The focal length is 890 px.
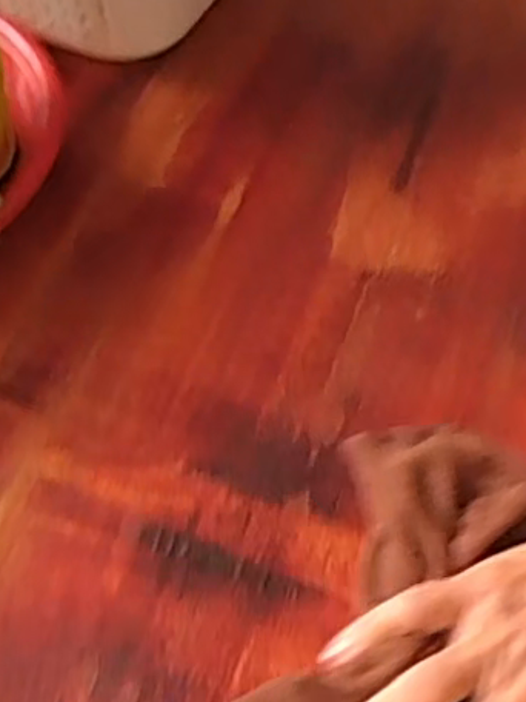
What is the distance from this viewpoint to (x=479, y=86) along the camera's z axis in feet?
1.810

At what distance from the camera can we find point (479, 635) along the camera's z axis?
0.330 m

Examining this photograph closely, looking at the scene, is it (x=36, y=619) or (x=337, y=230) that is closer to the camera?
(x=36, y=619)

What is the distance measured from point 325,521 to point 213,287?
5.43 inches

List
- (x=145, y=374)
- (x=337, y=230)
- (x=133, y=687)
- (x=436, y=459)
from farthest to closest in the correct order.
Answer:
(x=337, y=230)
(x=145, y=374)
(x=436, y=459)
(x=133, y=687)

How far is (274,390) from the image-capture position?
0.417m

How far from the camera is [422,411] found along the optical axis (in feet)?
1.348

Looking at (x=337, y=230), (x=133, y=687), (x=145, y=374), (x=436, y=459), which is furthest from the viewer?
(x=337, y=230)

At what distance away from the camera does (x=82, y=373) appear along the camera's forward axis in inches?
16.54

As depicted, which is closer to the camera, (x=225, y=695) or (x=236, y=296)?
(x=225, y=695)

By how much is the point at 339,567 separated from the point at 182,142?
0.858 feet

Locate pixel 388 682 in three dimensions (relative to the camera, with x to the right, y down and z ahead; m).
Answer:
(0.046, 0.121, 0.327)

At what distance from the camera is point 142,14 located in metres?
0.538

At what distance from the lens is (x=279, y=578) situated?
1.203 ft

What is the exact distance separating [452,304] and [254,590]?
0.179 m

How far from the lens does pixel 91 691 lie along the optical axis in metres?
0.338

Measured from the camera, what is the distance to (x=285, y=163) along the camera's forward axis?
0.503 m

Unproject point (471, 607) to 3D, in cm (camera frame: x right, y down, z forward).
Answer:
(8.0, 9.8, 33.9)

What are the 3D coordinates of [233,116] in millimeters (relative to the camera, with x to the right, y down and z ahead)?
(-17, -138, 518)

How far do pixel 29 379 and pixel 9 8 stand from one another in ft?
0.806

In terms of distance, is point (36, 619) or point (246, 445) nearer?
point (36, 619)

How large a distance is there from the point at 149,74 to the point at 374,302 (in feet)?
0.676

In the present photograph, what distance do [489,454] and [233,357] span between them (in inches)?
5.04
